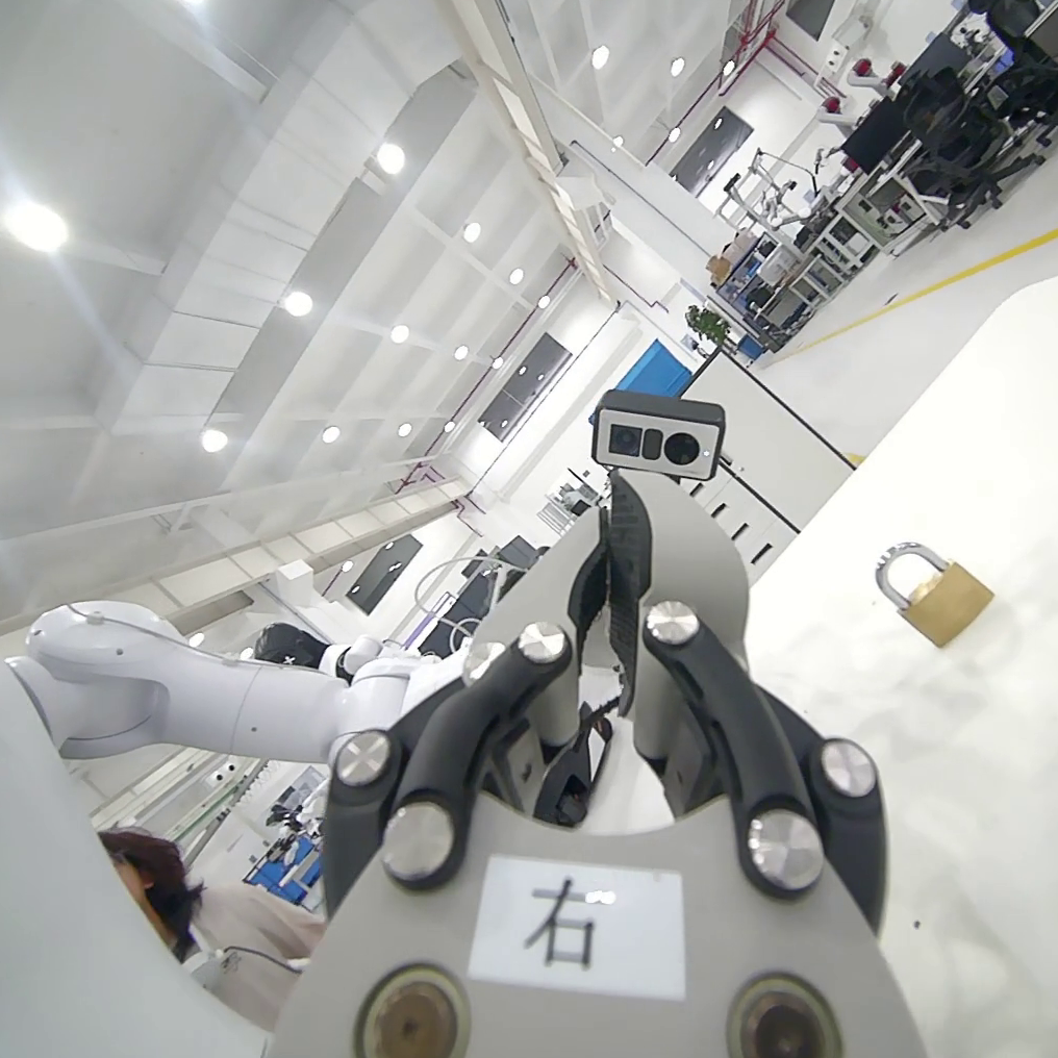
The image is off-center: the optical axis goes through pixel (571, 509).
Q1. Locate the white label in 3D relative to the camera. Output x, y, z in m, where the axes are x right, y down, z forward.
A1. (-0.004, 0.048, 0.055)

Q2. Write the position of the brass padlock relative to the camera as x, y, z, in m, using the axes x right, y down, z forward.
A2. (0.208, 0.055, 0.289)

